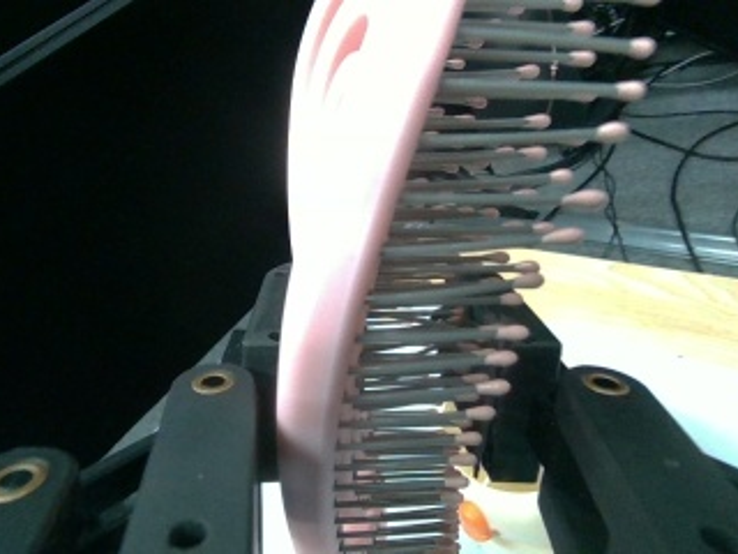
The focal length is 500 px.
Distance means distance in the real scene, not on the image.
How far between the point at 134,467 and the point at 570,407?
0.060 meters

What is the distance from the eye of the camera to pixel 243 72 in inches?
46.22

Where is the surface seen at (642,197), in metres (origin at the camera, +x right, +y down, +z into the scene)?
(0.704, -0.206, 1.353)

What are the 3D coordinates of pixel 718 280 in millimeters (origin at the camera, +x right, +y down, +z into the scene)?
(269, 3, 408)

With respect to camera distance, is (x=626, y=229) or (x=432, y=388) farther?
(x=626, y=229)

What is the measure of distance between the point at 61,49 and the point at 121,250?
1.348 feet

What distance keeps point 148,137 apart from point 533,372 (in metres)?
1.147

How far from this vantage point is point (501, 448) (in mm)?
83

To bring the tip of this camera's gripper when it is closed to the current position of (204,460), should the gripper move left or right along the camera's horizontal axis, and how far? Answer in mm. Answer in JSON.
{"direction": "left", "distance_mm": 19}

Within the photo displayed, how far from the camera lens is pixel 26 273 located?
0.945 metres

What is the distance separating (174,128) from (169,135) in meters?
0.019

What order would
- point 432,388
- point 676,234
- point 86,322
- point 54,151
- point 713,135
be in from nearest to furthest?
point 432,388 → point 54,151 → point 86,322 → point 676,234 → point 713,135

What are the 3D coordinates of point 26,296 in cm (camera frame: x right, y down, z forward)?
(-69.0, 4.0, 95.3)

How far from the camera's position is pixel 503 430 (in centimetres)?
8.2

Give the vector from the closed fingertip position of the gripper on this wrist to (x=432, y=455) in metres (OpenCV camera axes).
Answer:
(0.010, 0.022, -0.032)

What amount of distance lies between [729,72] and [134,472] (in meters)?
1.965

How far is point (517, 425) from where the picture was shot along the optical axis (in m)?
0.082

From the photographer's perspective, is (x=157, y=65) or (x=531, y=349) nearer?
(x=531, y=349)

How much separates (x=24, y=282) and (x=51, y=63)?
0.428 meters

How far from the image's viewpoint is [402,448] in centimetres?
7.9

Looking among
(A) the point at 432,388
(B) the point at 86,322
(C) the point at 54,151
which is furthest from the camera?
(B) the point at 86,322

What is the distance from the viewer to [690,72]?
1.660 m

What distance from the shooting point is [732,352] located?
1.191 ft

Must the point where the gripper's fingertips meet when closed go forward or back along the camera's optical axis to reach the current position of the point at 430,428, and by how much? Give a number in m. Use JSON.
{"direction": "back", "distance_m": 0.033}

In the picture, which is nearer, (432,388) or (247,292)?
(432,388)

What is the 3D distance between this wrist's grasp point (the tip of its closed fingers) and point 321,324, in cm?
5.2

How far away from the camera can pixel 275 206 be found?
4.397ft
